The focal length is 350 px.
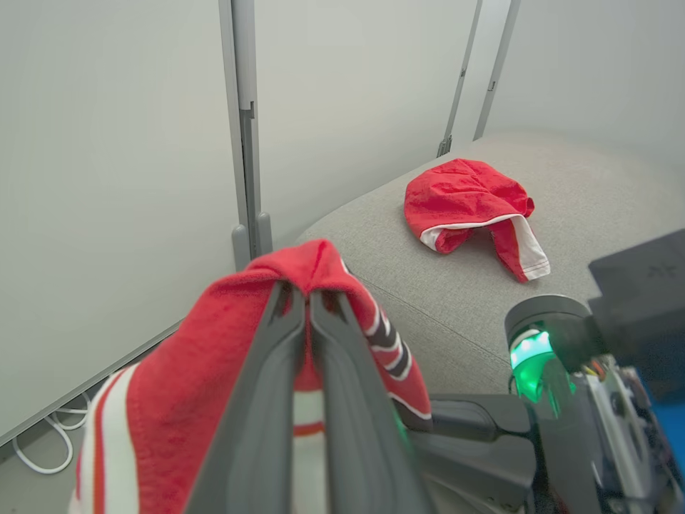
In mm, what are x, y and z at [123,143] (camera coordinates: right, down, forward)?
(-339, -176, 505)

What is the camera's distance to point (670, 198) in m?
0.779

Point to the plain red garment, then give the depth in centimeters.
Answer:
[466, 199], 51.1 centimeters

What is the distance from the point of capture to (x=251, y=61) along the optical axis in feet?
2.078

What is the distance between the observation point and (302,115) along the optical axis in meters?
0.808

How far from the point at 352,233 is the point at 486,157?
0.486 m

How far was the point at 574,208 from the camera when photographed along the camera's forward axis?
0.653 meters

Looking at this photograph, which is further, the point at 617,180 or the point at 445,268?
the point at 617,180

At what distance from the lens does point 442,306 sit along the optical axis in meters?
0.460

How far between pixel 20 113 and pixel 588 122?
1.489m

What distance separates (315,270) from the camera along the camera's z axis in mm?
91

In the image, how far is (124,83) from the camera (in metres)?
0.472

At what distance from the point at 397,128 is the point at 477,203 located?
0.798 m

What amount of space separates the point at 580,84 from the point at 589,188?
65.4 centimetres

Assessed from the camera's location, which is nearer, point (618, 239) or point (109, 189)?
point (109, 189)

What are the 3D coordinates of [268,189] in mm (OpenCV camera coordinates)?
(-177, -161, 818)

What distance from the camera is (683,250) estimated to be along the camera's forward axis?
0.278ft

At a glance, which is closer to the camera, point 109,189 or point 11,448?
point 109,189
